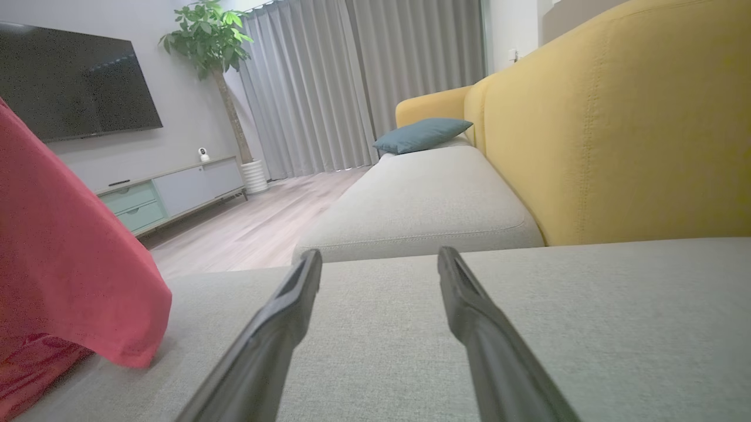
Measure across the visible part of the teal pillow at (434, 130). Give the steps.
Actual span ≈ 51.8 cm
Edge pixels: (380, 149), (465, 120)
Span in pixels = √((465 - 380)² + (149 - 120)²) = 90 px
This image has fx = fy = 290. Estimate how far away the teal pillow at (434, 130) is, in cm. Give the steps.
Depth = focal length × actual span / span in pixels = 290 × 51.8 / 90 = 166.9 cm
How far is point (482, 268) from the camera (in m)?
0.36
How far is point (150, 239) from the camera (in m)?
2.40
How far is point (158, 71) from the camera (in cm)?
260.9
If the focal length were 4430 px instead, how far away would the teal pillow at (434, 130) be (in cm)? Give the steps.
Depth = focal length × actual span / span in pixels = 4430 × 51.8 / 90 = 2549.7 cm
